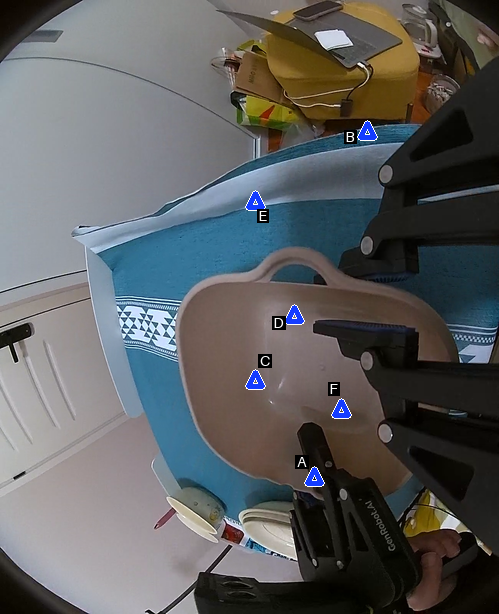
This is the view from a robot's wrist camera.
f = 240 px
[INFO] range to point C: 7.2 in
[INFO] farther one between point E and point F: point F
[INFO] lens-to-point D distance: 6.6 in
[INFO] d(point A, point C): 3.5 in
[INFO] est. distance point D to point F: 3.4 in
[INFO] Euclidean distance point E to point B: 3.3 in
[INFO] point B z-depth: 3.3 in
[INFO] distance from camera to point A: 4.8 in
